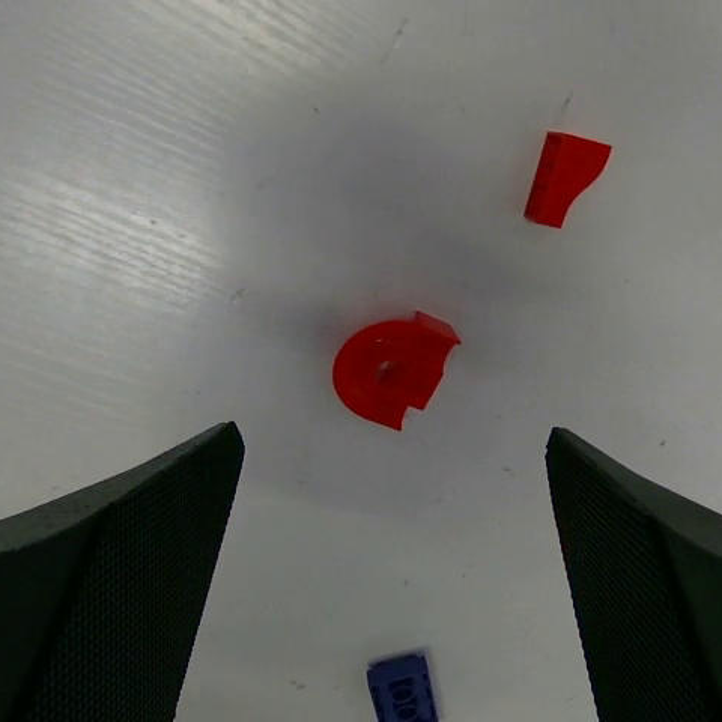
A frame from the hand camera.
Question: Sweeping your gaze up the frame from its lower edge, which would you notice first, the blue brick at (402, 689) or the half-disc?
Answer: The blue brick.

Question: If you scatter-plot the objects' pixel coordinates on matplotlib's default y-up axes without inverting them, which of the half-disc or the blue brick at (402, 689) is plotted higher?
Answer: The blue brick.

